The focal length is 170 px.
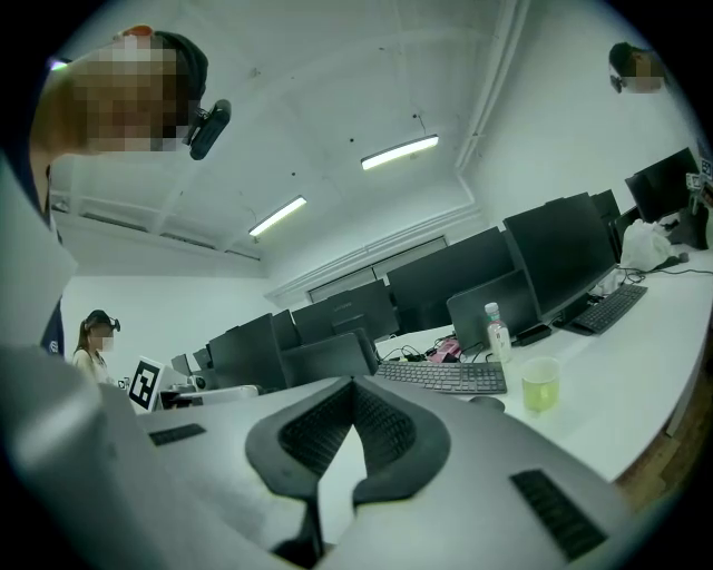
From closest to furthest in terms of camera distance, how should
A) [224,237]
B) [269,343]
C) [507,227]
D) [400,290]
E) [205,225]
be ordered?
[507,227] → [269,343] → [400,290] → [205,225] → [224,237]

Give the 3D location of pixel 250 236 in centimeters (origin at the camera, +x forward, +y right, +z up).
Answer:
(336.2, -239.2, 116.6)

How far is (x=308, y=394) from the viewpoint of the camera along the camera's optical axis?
79 mm

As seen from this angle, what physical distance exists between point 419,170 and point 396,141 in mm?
976

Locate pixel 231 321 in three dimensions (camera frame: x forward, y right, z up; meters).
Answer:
(2.671, -2.303, -0.613)

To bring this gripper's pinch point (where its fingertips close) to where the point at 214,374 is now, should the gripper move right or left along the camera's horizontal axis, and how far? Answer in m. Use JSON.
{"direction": "left", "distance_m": 1.040}

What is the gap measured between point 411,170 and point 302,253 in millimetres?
2984

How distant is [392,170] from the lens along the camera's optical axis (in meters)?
2.889

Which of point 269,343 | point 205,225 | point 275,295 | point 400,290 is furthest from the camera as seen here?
point 275,295

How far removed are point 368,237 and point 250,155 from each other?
8.149 feet

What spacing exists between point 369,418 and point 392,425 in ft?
0.074

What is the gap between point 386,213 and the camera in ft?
10.705

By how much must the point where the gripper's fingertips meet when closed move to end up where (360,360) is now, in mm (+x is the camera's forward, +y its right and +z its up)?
(559, 25, -246)

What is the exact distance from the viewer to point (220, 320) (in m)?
2.470

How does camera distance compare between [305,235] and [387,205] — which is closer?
[387,205]

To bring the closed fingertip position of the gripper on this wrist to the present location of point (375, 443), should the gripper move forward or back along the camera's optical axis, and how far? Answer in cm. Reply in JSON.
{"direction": "back", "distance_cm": 3.2}

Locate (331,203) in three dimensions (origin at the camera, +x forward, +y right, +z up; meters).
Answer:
(3.313, -0.517, 1.793)

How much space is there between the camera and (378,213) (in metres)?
3.308

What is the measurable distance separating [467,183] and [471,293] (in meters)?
3.574

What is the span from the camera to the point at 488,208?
2.609 m

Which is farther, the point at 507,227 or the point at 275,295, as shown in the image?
the point at 275,295

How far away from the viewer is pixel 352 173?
2.706m

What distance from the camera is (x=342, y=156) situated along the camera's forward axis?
2352 millimetres

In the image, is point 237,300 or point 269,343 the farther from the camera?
point 237,300

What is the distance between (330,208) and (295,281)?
70.52 inches

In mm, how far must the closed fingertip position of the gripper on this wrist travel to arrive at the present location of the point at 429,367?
518

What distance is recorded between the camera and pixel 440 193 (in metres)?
2.970
